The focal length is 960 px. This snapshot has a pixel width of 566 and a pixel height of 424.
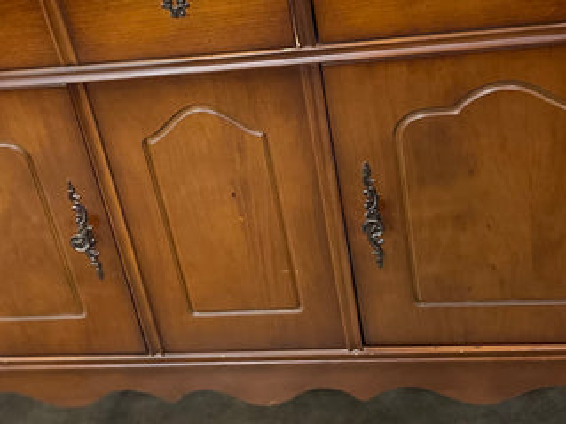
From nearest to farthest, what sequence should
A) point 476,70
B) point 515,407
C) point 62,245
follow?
1. point 476,70
2. point 62,245
3. point 515,407

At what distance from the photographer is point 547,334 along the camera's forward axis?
4.24 ft

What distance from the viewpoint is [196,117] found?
1150 millimetres

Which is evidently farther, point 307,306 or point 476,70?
point 307,306

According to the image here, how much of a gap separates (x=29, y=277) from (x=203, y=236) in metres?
0.26

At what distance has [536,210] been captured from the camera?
1.18 m

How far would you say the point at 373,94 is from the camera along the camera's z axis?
1.10m

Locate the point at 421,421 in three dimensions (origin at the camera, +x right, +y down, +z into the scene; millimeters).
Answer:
(214, 322, 1529)

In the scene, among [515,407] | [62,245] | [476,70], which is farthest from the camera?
[515,407]

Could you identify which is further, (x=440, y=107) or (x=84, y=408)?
(x=84, y=408)

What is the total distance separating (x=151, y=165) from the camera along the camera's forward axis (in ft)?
3.95

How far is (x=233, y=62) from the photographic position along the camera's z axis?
109cm

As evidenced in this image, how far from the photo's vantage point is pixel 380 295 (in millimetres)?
1284

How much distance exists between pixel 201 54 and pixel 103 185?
9.7 inches

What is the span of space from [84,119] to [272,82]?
24cm

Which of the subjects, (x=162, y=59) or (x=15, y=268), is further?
(x=15, y=268)

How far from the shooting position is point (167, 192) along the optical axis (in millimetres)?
1226

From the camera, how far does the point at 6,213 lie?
1.27m

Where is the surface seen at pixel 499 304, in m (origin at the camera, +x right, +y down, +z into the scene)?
(0.28, 0.12, 1.27)

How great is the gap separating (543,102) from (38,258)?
0.70 meters

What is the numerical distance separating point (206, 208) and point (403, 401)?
54cm

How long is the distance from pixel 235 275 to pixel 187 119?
0.81ft

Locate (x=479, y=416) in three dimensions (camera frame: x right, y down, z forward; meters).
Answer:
(0.30, 0.31, 1.52)
